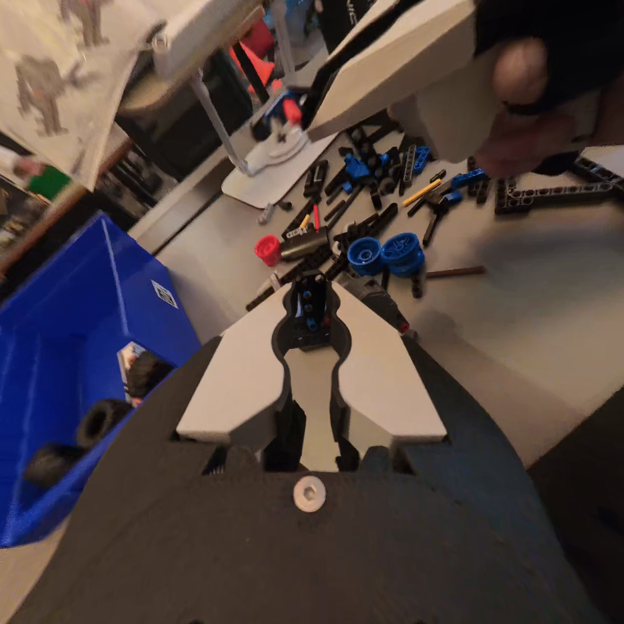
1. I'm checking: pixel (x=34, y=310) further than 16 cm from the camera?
yes
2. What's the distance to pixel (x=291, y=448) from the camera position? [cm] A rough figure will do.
about 19 cm
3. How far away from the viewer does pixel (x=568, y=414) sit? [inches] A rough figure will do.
about 6 in
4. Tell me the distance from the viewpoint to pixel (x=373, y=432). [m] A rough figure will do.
about 0.06 m
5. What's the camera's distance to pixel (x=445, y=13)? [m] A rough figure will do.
about 0.08 m
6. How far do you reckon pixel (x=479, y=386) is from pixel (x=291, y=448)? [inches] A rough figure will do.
about 5 in
